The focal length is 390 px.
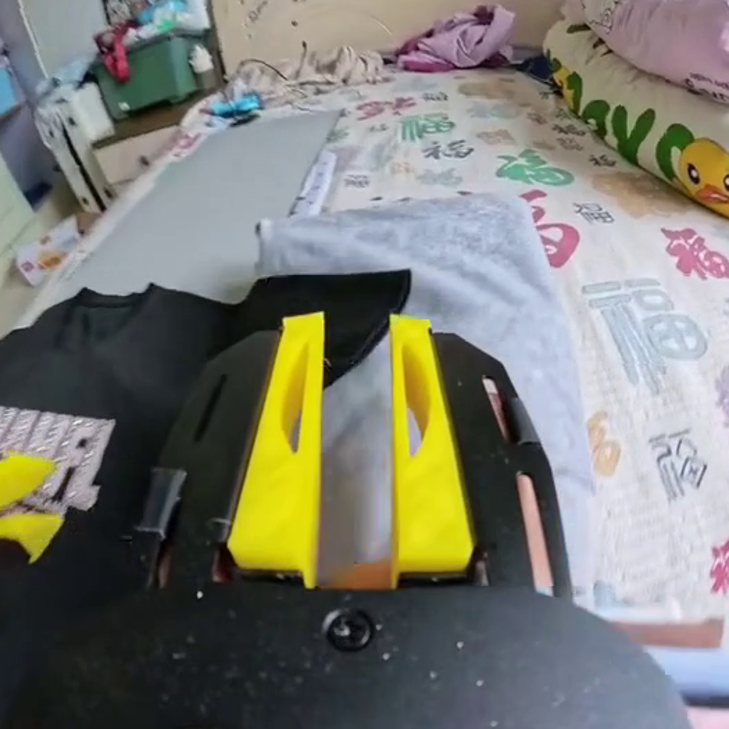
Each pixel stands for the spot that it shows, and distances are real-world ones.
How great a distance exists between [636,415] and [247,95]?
164.0 centimetres

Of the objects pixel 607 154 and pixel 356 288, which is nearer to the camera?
pixel 356 288

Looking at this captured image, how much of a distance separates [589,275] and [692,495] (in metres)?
0.327

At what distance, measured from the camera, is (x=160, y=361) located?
0.475 metres

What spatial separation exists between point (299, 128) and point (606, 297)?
995 mm

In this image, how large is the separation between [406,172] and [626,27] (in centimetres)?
71.3

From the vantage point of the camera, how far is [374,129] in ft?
3.152

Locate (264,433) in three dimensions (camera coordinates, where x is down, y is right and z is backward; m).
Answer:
(0.015, -0.021, -0.080)

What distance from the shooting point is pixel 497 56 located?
1.273 metres

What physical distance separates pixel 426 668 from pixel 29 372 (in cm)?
73.4

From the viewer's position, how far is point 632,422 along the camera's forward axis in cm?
35.9

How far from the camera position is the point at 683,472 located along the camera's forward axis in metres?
0.315

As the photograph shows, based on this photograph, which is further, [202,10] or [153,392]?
[202,10]

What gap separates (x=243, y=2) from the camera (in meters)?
1.332

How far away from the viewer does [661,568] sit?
0.269 m

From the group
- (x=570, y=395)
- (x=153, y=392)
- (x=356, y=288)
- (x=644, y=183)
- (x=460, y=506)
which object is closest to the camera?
(x=460, y=506)

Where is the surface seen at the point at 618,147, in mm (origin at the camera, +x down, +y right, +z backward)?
(-511, 626, -741)

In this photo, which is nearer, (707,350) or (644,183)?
(707,350)

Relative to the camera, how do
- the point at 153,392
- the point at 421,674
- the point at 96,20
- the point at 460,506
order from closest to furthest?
the point at 421,674 < the point at 460,506 < the point at 153,392 < the point at 96,20

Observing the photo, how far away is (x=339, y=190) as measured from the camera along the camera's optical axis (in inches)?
29.37

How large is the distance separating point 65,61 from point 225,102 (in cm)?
141.3

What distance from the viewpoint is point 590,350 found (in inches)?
16.62

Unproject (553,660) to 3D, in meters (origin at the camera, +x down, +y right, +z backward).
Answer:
(0.042, 0.026, -0.043)
